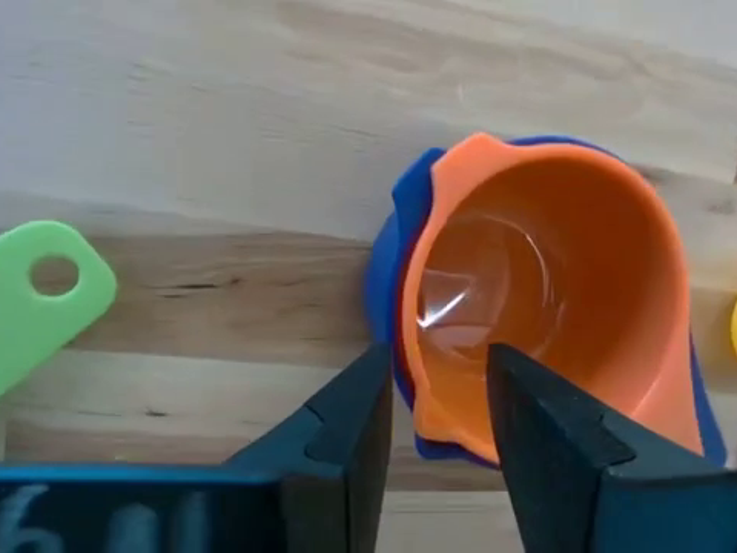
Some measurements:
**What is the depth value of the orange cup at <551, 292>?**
Depth: 0.167 m.

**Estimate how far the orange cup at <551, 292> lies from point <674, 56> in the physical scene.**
Just about 0.106 m.

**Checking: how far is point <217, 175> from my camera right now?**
About 0.157 m.

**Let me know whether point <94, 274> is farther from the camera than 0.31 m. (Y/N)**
N

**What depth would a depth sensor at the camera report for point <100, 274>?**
0.137 m.

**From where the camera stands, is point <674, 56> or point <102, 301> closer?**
That's point <102, 301>.

